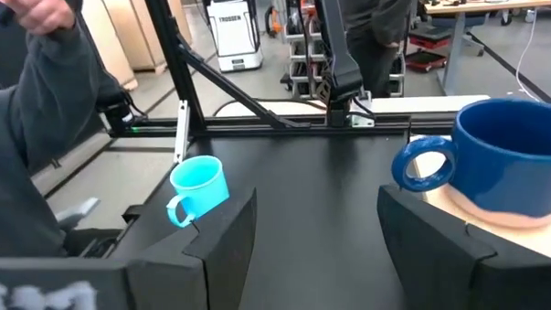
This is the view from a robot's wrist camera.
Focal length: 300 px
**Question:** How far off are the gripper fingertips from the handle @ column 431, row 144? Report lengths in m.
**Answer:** 0.205m

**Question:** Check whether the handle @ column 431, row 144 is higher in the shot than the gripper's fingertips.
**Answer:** Yes

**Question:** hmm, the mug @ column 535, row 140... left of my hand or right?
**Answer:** Right

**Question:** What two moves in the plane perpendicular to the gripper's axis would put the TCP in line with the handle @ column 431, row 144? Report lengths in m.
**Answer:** Right by 0.122m; down by 0.036m

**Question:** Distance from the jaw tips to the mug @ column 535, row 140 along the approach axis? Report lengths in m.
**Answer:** 0.191m

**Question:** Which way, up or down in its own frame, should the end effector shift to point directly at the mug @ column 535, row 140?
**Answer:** Down

